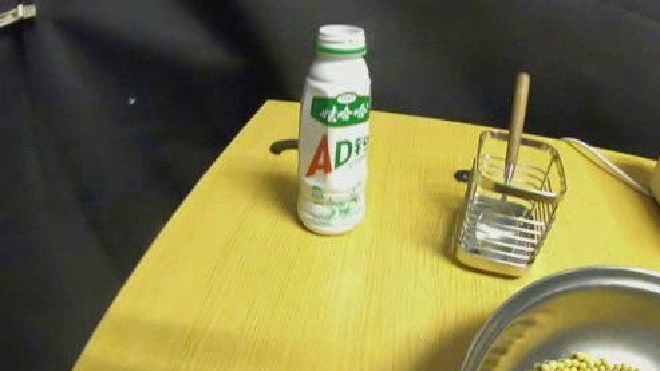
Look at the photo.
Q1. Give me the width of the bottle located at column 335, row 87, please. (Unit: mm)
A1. 53

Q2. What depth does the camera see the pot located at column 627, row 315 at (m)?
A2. 0.293

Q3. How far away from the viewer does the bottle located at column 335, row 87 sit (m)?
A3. 0.300

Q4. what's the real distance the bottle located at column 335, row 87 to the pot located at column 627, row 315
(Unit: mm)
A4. 293

